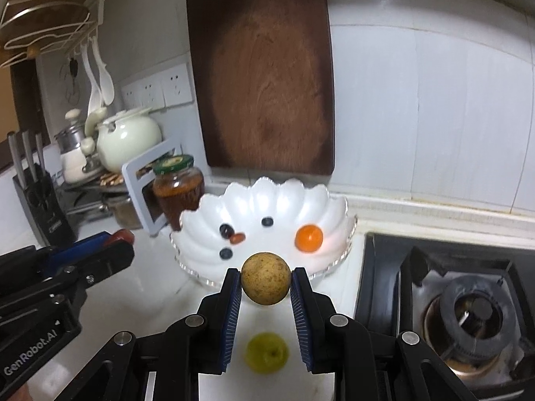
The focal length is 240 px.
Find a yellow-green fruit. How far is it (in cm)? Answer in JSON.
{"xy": [267, 349], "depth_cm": 21.4}
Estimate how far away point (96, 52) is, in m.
0.369
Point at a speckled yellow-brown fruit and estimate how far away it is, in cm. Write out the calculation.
Location: (265, 276)
Edge pixels: (265, 252), (265, 305)
Size in pixels = 305 − 252 = 53 px
Real size ≈ 2.7 cm
Distance from the camera = focal length × real size / size in pixels = 240 × 2.7 / 53 = 12.2 cm
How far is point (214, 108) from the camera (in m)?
0.439
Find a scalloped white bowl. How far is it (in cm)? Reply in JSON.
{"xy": [293, 206], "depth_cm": 47.1}
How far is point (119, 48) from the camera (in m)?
0.464
